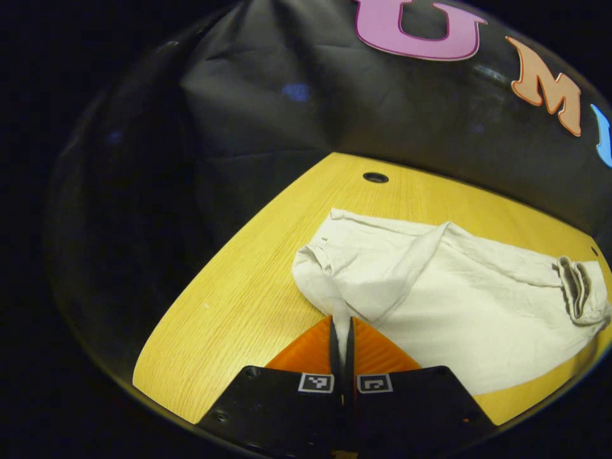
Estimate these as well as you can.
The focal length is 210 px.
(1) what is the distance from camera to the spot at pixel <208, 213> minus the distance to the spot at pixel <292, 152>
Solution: by 0.116 metres
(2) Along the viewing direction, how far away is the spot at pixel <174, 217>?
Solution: About 0.492 metres from the camera.
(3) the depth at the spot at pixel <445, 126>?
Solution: Somewhere near 0.319 metres.
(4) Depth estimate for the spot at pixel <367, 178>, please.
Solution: It's 0.371 metres away.
